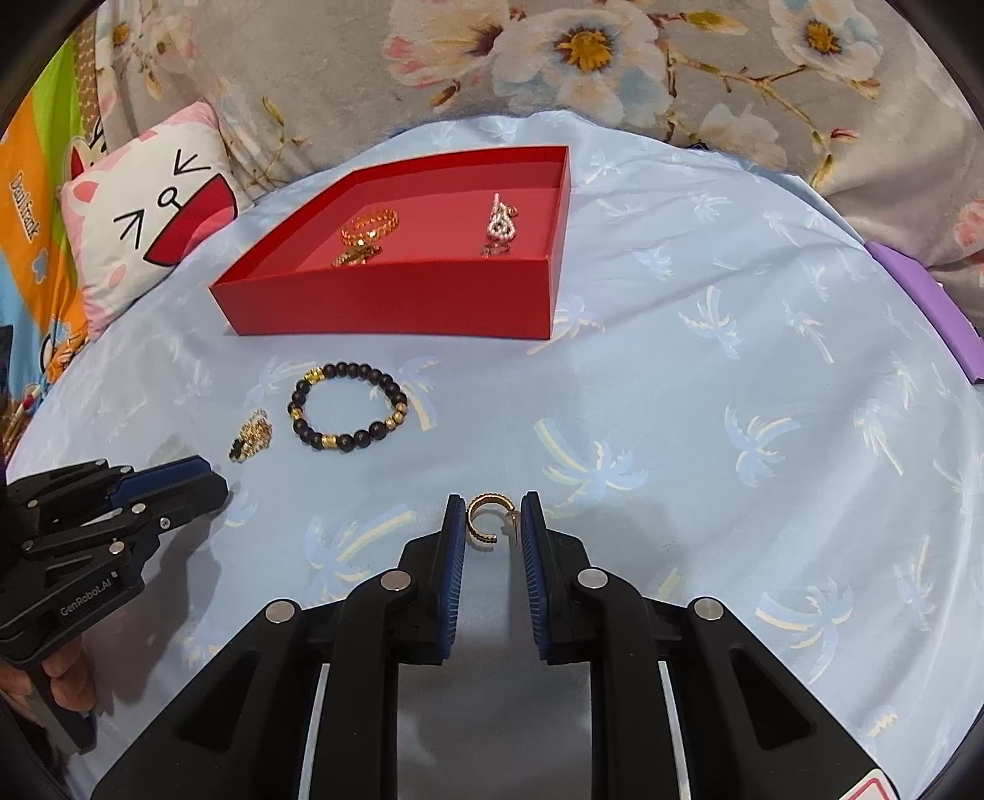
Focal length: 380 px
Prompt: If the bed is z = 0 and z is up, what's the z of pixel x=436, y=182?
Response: 24 millimeters

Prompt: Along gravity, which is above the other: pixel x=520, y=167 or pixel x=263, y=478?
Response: pixel x=520, y=167

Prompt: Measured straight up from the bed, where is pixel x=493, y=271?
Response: 43 millimeters

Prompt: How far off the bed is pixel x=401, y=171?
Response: 43 millimeters

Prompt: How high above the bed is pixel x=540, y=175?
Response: 27 millimeters

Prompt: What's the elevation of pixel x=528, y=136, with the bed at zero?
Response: 53 millimeters

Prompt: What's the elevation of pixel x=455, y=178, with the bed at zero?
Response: 26 millimeters

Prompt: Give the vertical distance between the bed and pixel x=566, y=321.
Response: 0 millimeters

